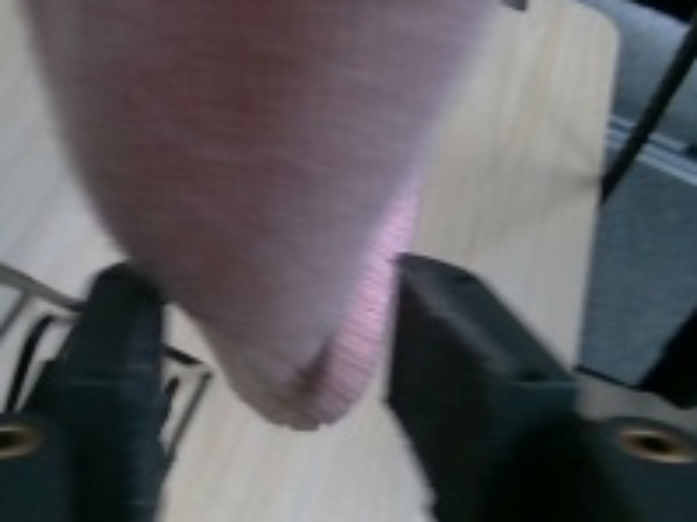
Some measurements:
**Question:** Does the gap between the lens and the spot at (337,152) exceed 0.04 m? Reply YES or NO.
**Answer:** YES

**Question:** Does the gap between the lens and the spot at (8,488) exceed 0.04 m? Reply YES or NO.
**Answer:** YES

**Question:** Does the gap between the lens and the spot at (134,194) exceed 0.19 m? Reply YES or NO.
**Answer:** NO

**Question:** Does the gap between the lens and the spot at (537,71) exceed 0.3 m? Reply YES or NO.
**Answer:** YES

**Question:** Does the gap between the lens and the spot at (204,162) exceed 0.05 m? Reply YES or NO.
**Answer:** YES

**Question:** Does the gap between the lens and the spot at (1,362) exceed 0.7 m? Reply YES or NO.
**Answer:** NO

